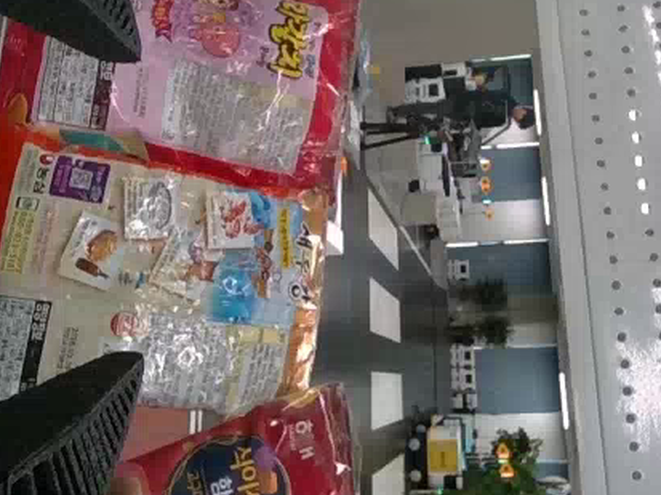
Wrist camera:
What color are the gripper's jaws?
The gripper's jaws are black.
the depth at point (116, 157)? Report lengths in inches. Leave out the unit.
15.5
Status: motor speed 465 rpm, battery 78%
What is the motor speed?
The motor speed is 465 rpm.
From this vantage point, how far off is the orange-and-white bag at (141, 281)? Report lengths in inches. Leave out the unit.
15.0
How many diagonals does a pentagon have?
A pentagon has five diagonals.
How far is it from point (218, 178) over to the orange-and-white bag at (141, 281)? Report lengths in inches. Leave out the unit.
3.4
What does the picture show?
A sideways view shows black gripper jaws near several colorful snack bags with Korean writing, beside a perforated white panel, with a large room with plants and equipment in the background.
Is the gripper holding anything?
The gripper doesn't clearly hold anything, though its open jaws are right by some snack bags.
